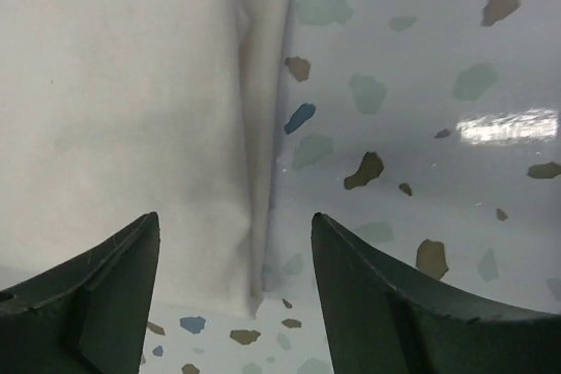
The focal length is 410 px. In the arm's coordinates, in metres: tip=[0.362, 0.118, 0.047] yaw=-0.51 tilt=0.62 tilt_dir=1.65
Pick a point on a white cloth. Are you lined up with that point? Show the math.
White cloth: at (83, 93)
Spot straight below the gripper: (267, 186)
Error right in the image ≈ -0.092 m
Error up in the image ≈ 0.037 m
Image right, in the arm's axes = (cos(yaw), sin(yaw)) = (cos(-0.51), sin(-0.51)) = (0.873, -0.488)
Image up, in the arm's axes = (-sin(yaw), cos(yaw)) = (0.488, 0.873)
Move = error right × image right + error up × image up = -0.092 × (0.873, -0.488) + 0.037 × (0.488, 0.873) = (-0.062, 0.077) m
Target = tip + move = (0.362, 0.118) + (-0.062, 0.077) = (0.300, 0.195) m
Length of the move = √((-0.062)² + 0.077²) = 0.099 m
Lined up (within 0.02 m)? 0.099 ≥ 0.02, so no
